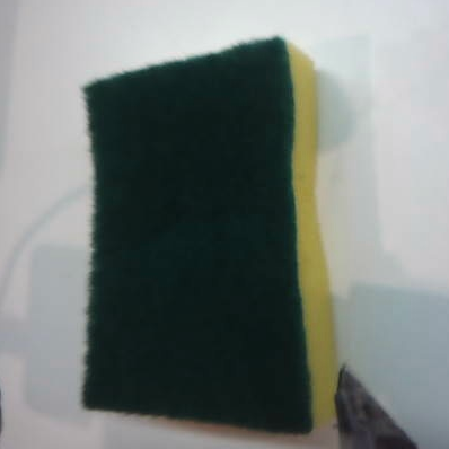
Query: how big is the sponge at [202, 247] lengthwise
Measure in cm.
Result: It measures roughly 10.4 centimetres.
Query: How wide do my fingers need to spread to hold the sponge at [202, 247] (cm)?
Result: 7.2 centimetres wide.
